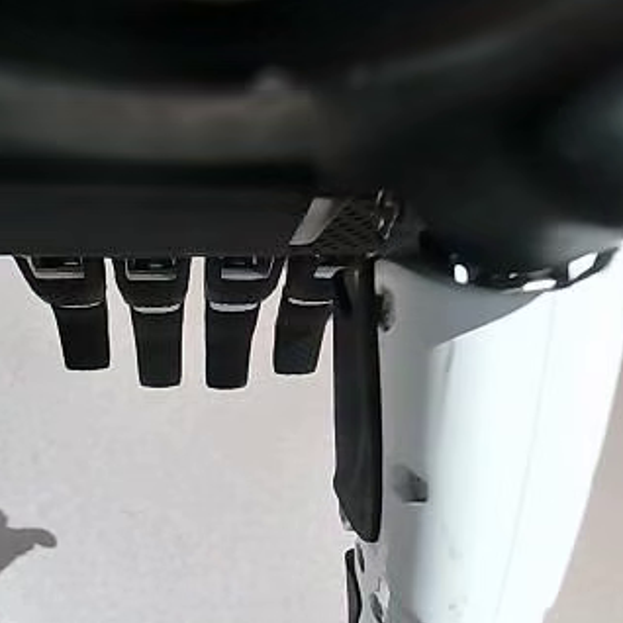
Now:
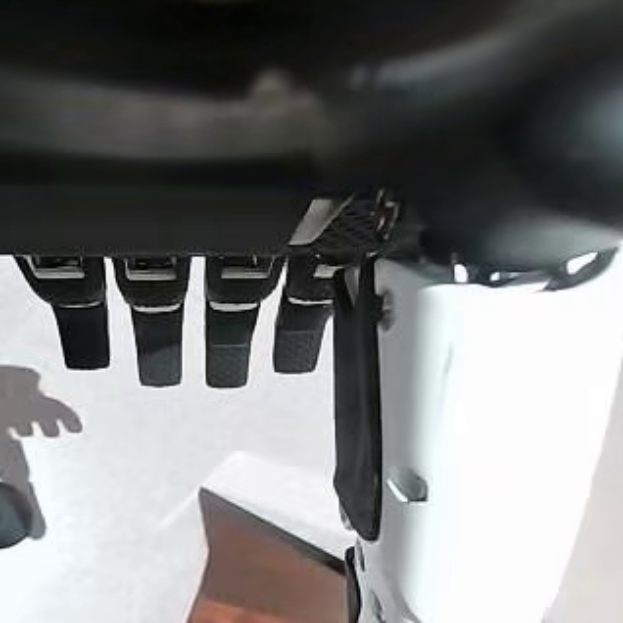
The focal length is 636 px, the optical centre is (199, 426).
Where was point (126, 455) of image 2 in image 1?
out of view
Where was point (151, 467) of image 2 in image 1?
out of view
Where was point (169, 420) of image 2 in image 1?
out of view
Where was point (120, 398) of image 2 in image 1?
out of view
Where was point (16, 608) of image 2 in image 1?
out of view
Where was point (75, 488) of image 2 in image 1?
out of view
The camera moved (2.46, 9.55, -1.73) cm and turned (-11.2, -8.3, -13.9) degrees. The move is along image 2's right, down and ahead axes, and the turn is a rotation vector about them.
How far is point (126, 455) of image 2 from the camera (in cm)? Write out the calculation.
Match in image 1: out of view, so can't triangulate
Estimated depth ≈ 65.7 cm
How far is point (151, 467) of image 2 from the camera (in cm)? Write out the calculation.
Match in image 1: out of view, so can't triangulate
Estimated depth ≈ 66.6 cm
